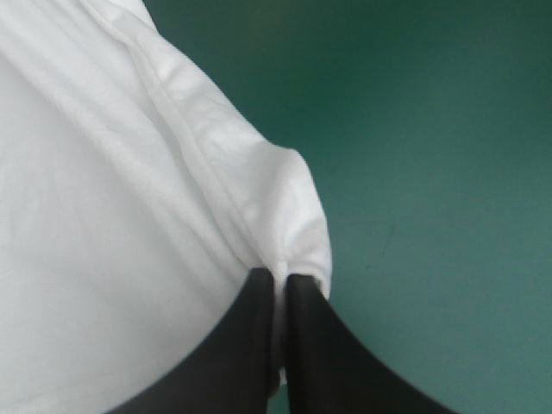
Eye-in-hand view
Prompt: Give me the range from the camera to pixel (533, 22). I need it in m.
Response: 0.259 m

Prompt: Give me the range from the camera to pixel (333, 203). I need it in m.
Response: 0.242 m

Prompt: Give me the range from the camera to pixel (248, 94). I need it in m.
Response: 0.258 m

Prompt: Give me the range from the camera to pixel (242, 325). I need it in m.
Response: 0.087 m

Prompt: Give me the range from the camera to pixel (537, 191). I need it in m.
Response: 0.239 m

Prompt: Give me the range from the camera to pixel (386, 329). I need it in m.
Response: 0.229 m

